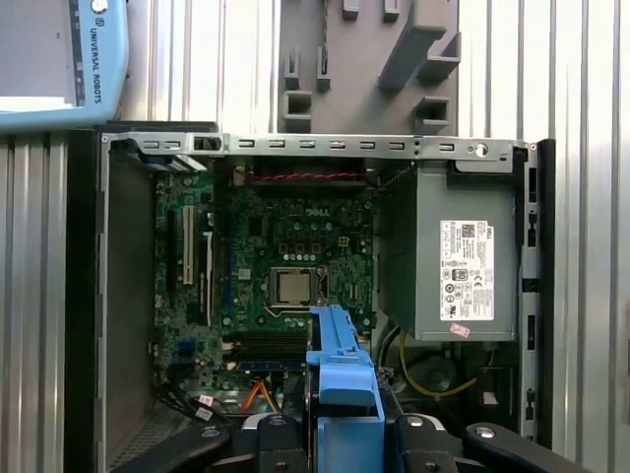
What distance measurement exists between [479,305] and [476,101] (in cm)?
27.7

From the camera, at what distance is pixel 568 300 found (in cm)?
46.3

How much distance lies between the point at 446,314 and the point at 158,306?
30.4 centimetres

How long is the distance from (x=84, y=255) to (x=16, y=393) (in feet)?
0.963

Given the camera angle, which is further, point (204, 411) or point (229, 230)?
point (229, 230)

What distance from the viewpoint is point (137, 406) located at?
387 millimetres

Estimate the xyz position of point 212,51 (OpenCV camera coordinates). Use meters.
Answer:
(-0.120, -0.220, 0.450)

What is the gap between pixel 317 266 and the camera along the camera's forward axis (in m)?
0.435

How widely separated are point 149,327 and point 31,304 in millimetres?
152

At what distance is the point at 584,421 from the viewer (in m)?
0.463

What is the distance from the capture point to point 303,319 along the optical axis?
439 millimetres

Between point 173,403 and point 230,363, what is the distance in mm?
67

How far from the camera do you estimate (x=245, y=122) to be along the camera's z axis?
45.0 cm

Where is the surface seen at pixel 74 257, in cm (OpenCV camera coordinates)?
(-17.2, 1.2, 27.6)

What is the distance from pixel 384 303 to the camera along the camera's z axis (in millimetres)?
421

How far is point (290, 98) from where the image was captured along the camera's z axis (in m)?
0.414

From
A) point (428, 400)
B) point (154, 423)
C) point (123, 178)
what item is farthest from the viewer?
point (428, 400)

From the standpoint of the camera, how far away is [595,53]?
0.466 metres

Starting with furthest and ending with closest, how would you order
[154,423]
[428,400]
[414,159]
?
[428,400], [154,423], [414,159]

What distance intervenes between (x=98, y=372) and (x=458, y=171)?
0.999 ft

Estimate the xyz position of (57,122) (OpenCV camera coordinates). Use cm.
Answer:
(-27.8, -12.8, 41.6)

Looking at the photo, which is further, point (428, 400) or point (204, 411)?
point (428, 400)

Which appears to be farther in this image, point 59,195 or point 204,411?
point 59,195
